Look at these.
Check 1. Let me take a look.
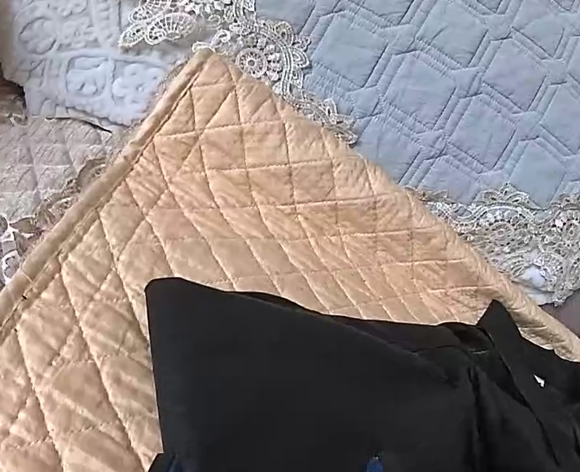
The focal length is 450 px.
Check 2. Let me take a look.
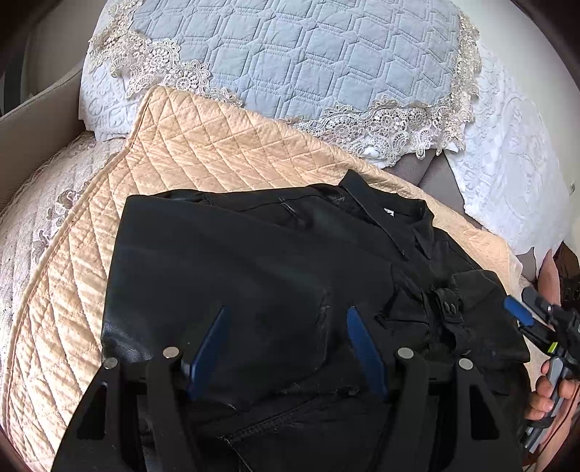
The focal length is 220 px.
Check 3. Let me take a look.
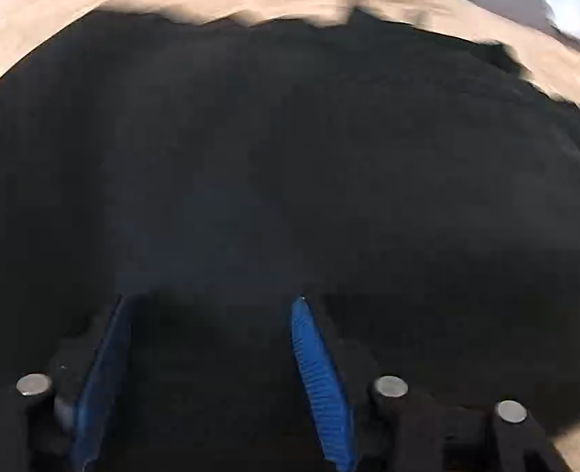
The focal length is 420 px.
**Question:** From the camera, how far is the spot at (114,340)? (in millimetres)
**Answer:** Around 100 millimetres.

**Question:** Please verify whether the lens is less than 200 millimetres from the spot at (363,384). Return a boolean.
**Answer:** true

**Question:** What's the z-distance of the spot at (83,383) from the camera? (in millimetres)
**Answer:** Its depth is about 75 millimetres.

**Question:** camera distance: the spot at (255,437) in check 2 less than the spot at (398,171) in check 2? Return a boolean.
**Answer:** true

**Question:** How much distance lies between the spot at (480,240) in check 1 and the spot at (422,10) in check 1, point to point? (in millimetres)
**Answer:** Approximately 201 millimetres.

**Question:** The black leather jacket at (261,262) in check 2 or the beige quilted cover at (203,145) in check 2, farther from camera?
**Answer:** My answer is the beige quilted cover.

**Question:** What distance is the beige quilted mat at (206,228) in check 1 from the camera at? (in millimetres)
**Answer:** I'd estimate 269 millimetres.

